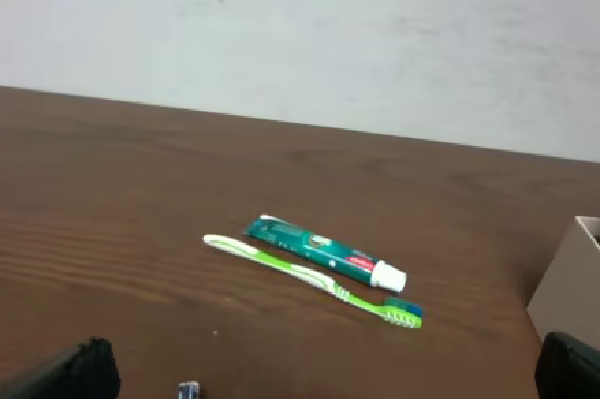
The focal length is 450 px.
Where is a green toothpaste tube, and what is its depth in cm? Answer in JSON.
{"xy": [342, 258], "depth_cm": 35.3}
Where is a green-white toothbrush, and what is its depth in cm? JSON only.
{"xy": [402, 313], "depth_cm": 32.3}
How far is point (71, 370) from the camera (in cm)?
7.9
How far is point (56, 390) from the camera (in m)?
0.075
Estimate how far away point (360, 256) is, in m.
0.356
